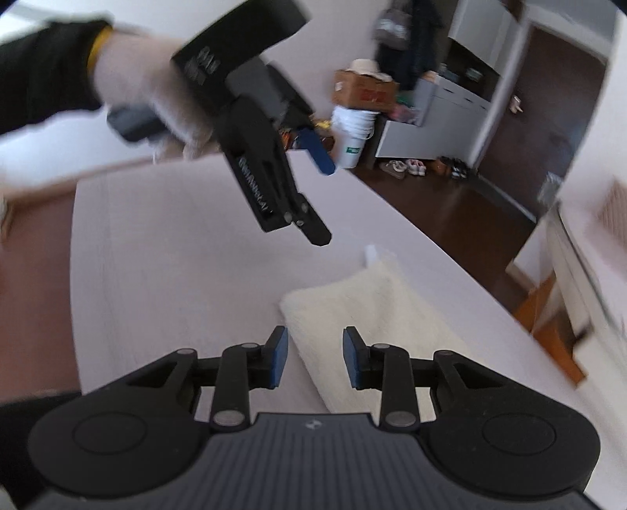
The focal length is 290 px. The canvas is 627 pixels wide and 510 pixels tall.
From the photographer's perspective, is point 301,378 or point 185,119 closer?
point 185,119

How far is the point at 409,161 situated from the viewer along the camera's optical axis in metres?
2.325

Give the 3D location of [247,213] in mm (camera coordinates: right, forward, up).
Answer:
(-74, 312, 58)

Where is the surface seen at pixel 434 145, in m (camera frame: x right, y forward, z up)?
(1.123, 2.414, 1.134)

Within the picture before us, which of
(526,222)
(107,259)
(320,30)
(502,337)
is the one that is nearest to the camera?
(107,259)

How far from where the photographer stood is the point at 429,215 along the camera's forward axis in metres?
1.891

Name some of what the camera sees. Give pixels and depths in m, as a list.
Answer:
- white bucket [355,137]: 1.940 m
- towel [368,310]: 0.249 m
- cardboard box [365,92]: 1.707 m

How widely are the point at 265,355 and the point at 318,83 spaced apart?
211.5 cm

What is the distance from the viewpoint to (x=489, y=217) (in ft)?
7.166

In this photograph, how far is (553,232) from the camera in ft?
1.052

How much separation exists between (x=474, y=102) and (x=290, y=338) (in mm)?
3113

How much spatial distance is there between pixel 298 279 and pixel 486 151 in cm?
354.4

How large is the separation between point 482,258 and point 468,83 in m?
2.176

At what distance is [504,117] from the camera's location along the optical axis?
2493 mm

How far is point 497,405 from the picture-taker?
0.052 meters

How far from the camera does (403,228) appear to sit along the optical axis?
368mm

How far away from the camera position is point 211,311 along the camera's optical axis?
0.694ft

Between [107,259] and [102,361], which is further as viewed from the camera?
[107,259]
